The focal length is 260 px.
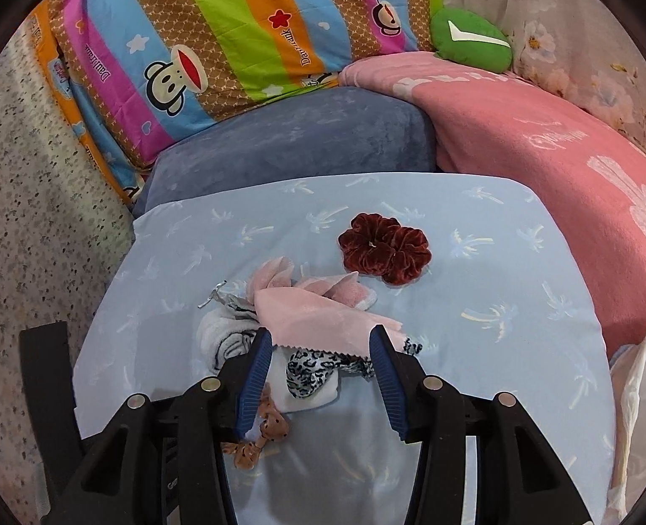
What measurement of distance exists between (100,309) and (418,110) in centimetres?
77.4

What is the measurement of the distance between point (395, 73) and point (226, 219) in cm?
64.3

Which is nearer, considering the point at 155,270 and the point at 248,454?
the point at 248,454

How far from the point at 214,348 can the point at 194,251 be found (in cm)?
20.3

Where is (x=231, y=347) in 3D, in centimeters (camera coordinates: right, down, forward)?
(-6.2, 5.7, 16.3)

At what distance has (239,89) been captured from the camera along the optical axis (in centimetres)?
64.2

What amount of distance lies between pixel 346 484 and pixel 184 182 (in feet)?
1.83

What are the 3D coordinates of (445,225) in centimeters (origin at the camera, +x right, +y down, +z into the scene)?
(13.4, -4.2, 26.3)

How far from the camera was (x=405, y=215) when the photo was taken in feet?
0.92

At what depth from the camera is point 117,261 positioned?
0.63 m

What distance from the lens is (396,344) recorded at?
149 mm

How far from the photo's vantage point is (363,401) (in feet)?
0.56

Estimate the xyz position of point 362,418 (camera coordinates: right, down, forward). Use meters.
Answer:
(0.029, 0.112, 0.162)

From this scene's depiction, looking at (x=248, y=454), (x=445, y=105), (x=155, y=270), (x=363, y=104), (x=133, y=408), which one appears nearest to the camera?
(x=133, y=408)

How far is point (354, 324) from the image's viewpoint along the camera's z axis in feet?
0.51

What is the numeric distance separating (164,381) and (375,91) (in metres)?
0.84

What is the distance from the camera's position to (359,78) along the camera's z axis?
0.69m

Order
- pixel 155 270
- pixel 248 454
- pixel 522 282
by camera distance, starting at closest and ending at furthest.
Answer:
pixel 248 454
pixel 522 282
pixel 155 270

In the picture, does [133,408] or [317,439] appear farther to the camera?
[317,439]

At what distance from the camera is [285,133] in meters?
0.54

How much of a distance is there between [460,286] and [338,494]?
0.20m

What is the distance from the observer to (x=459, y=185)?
0.992ft

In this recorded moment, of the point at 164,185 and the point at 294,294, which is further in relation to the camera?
the point at 164,185
